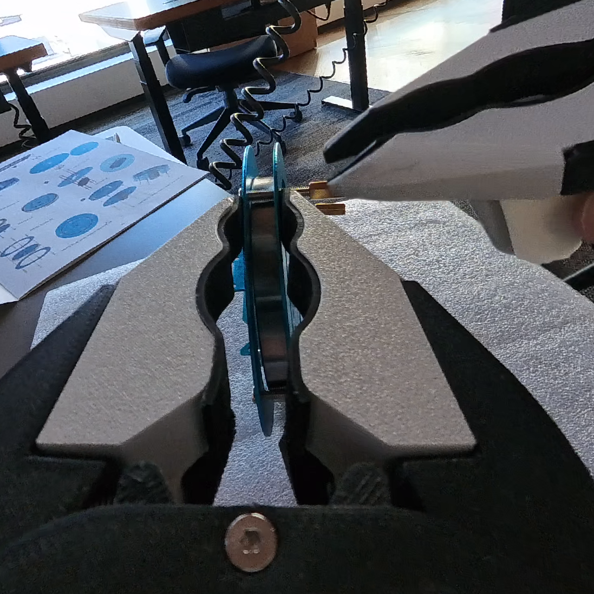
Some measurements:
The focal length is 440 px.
What's the range from the camera to the blue two-disc wheel at pixel column 256, row 337?
A) 38.5 inches B) 10.6 inches C) 20.2 inches D) 5.5 inches
D
Camera-to-spot at pixel column 25, row 50 range?
A) 39.5 inches B) 23.9 inches
A
What distance separates the white foam sheet at pixel column 532, row 365 from the camera?
A) 8.5 inches B) 29.6 inches C) 15.8 inches D) 4.5 inches
A
How far is the spot at pixel column 481, row 487 from where the picture was taken?
A) 3.8 inches B) 5.7 inches C) 1.7 inches D) 2.6 inches
D
What is the depth value of the spot at pixel column 41, row 8?
A) 187.3 inches B) 103.2 inches C) 340.0 inches
B
What depth does the camera see the spot at pixel column 429, row 147 at?
A) 4.8 inches B) 7.4 inches
A
Looking at this photo, is the spot at pixel column 83, row 398 or the spot at pixel column 592, row 95 farther from where the picture was taken?
A) the spot at pixel column 592, row 95 B) the spot at pixel column 83, row 398
A
